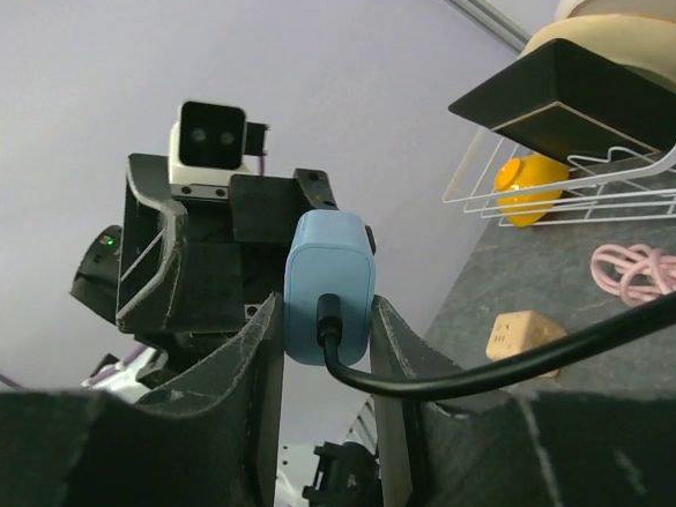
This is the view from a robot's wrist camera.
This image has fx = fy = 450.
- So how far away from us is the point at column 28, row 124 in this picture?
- around 0.718 metres
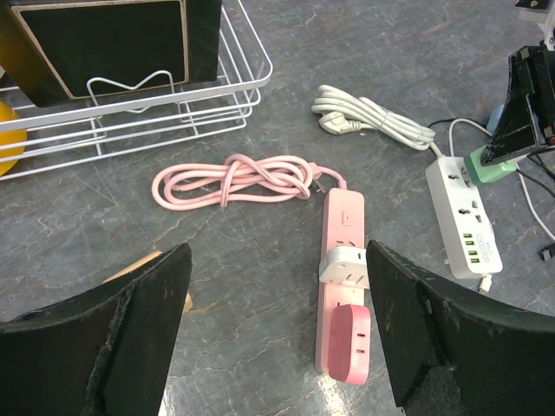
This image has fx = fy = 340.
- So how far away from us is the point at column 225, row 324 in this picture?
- around 0.346 metres
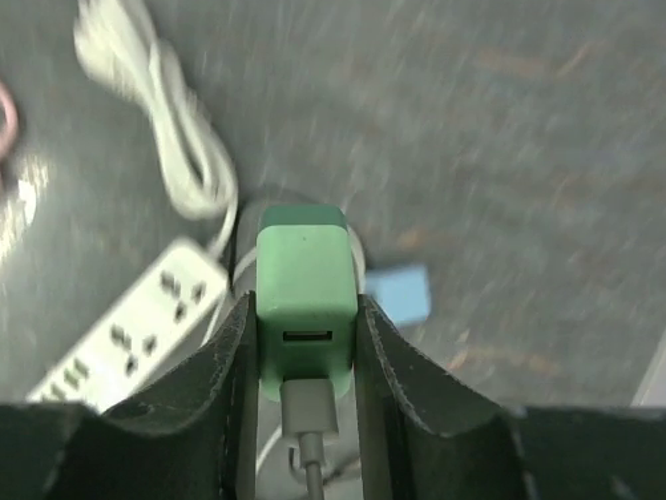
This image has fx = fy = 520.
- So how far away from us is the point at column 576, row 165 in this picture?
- around 0.469 metres
